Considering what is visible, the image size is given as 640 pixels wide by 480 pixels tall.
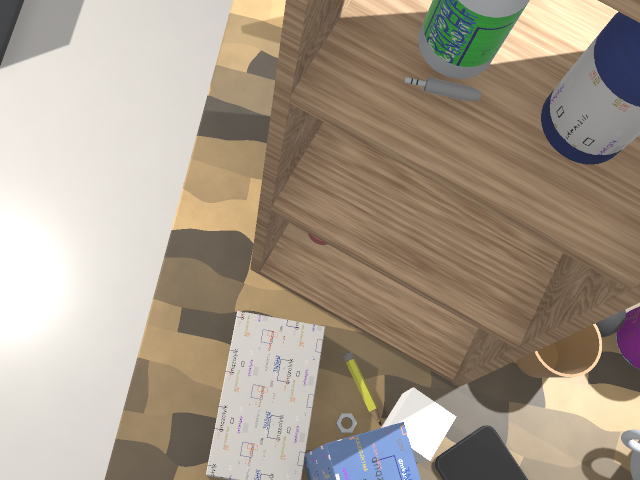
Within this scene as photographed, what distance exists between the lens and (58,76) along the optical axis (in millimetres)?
1605

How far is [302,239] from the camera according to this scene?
0.914m

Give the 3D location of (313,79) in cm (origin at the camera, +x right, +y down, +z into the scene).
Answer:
(-0.4, -10.0, 50.9)

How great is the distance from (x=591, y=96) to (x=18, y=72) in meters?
1.384

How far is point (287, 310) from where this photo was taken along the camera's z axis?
899mm

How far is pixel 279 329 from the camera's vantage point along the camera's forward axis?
85.3 centimetres

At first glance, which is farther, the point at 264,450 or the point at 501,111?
the point at 264,450

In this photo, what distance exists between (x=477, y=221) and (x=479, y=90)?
0.217 metres

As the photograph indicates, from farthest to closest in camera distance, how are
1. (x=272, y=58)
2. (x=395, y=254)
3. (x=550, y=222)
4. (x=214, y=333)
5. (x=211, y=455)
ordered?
(x=272, y=58) > (x=214, y=333) > (x=211, y=455) > (x=395, y=254) > (x=550, y=222)

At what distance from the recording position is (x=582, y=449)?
2.922ft

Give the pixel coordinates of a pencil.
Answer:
(362, 385)

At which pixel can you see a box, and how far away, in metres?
[266, 399], 0.830 metres

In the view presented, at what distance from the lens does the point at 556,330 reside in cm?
61.8

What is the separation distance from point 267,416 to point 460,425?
214 mm

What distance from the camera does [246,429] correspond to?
0.819 metres

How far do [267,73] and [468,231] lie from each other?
1.259ft

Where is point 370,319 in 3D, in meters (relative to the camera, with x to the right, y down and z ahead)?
(0.055, 0.087, 0.895)

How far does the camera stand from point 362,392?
34.37 inches

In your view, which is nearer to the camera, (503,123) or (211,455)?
(503,123)
